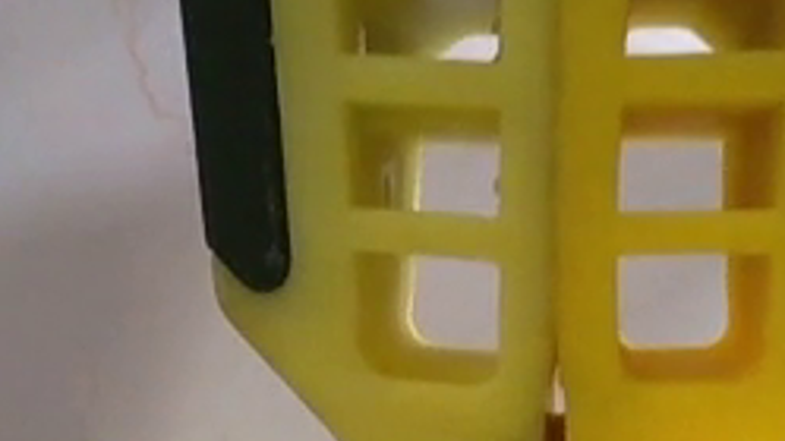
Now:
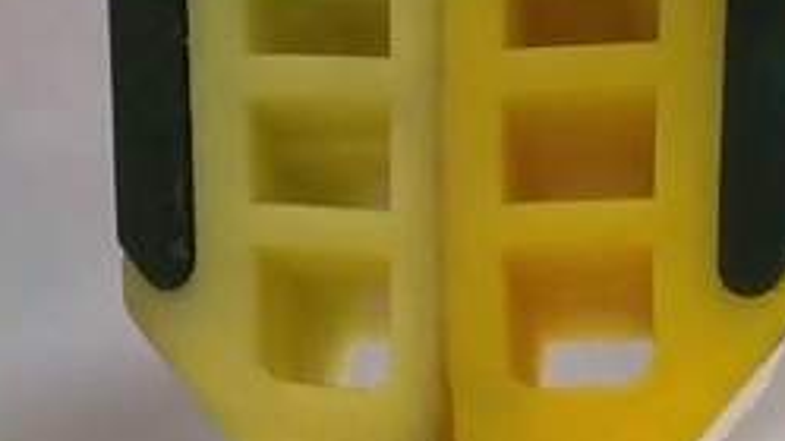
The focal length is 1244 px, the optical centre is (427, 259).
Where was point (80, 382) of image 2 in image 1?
[31, 199]
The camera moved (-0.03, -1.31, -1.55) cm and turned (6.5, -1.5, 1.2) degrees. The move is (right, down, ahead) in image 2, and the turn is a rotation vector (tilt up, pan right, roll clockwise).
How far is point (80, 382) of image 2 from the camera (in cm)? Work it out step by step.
Match in image 1: (31, 199)
Lens distortion: small
Corrected for the turn = (31, 199) rotated by (-6.5, 1.5, -1.2) degrees = (66, 348)
Shift in y = 348 - 382 = -34 px
Pixels from centre = 348 - 259 = 89 px
Depth = (focal length · move down - pixels from centre · move ahead) / shift = (1244 · (-1.31) - 89 · (-1.55)) / (-34) = (-1629.64 - (-137.95)) / (-34) = -1491.69 / (-34) = 43.9 cm
